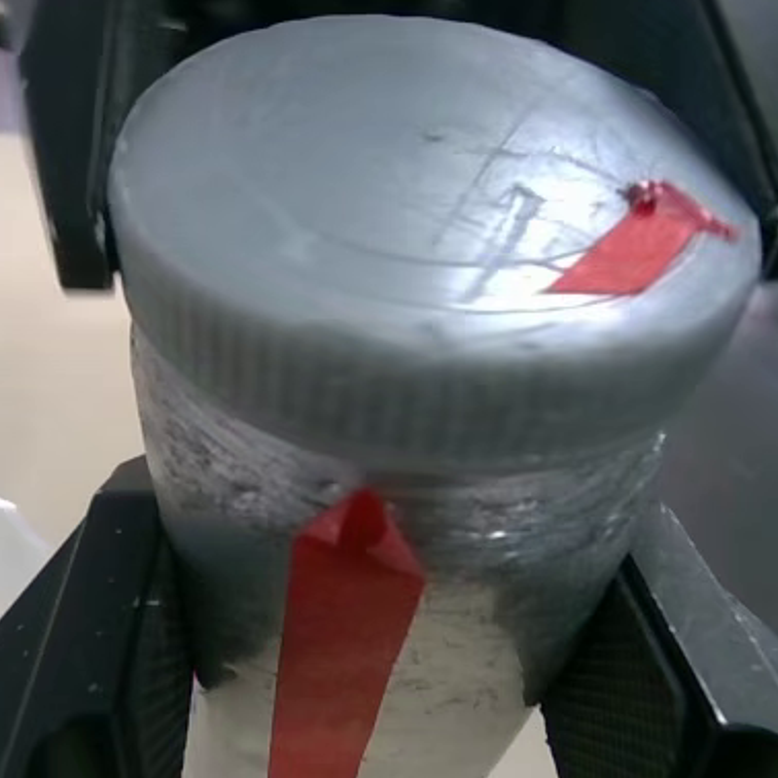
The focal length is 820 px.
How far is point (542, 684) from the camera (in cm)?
7.7
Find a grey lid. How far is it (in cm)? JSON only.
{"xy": [352, 200], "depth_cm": 5.7}
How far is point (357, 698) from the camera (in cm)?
6.9
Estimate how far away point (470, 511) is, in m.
0.06
